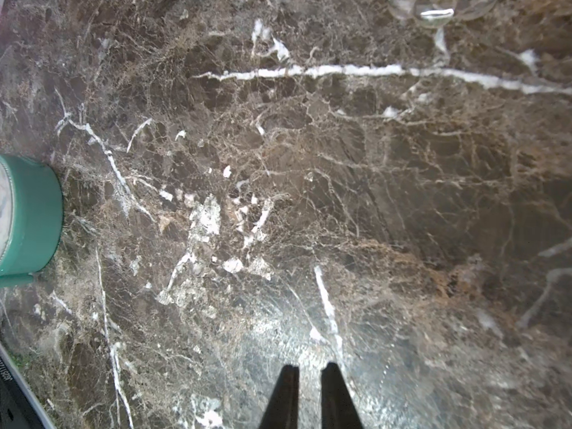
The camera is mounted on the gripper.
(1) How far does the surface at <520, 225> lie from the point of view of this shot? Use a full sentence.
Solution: Measured from the camera, the surface at <520, 225> is 13.2 cm away.
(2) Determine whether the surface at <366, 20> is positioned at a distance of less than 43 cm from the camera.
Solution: yes
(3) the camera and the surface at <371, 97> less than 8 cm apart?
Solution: no
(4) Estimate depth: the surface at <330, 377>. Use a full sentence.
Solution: The surface at <330, 377> has a depth from the camera of 8.2 cm.
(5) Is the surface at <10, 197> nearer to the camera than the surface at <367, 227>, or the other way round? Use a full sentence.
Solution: Comparing the surface at <367, 227> and the surface at <10, 197>, the smaller distance from the camera belongs to the surface at <367, 227>.
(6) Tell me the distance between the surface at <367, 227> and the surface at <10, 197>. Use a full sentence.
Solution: The estimated distance from the surface at <10, 197> to the surface at <367, 227> is 35.0 cm.
